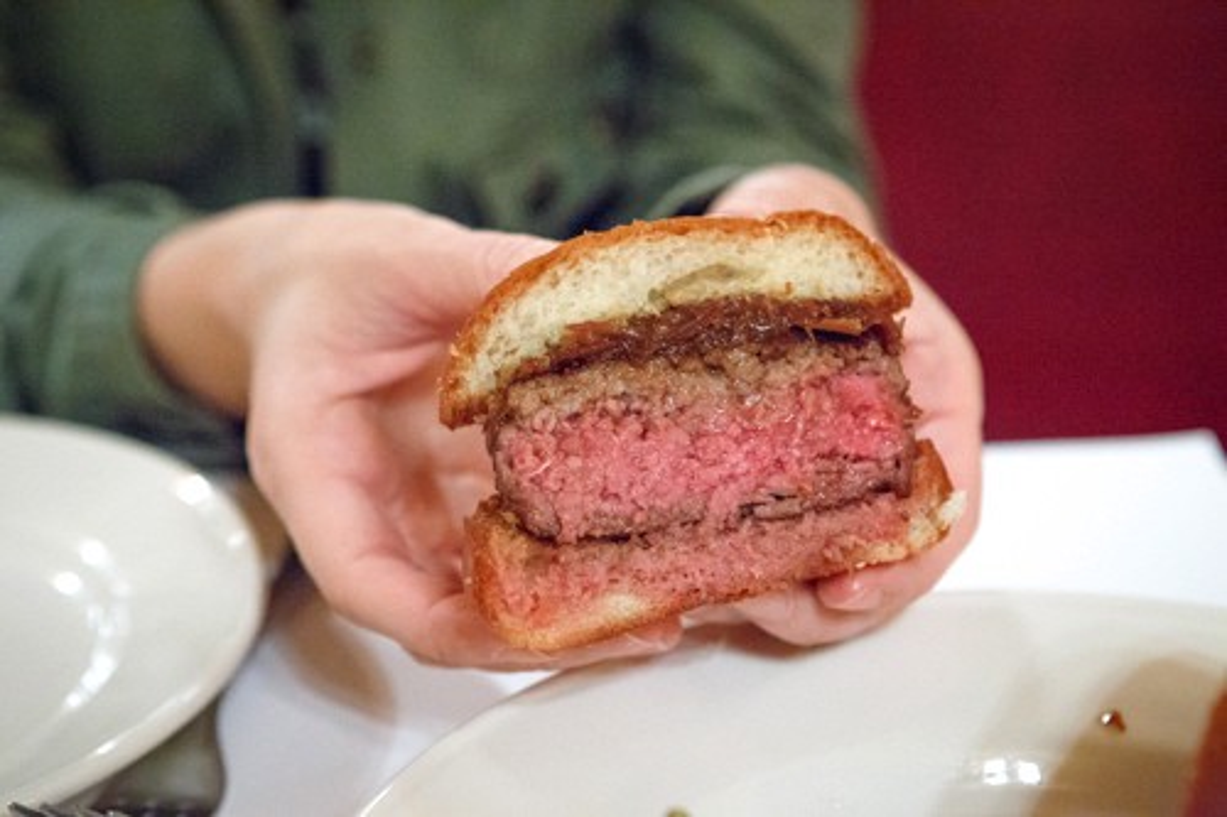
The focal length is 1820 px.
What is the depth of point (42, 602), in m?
0.46
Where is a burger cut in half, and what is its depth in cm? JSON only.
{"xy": [690, 423], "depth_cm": 38.9}
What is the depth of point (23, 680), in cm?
43.3
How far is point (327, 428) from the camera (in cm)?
44.8
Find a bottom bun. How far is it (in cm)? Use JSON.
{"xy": [685, 560], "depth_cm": 38.9}
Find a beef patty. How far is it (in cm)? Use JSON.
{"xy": [703, 435], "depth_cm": 39.0}
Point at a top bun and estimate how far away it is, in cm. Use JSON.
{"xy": [666, 285], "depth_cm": 38.0}
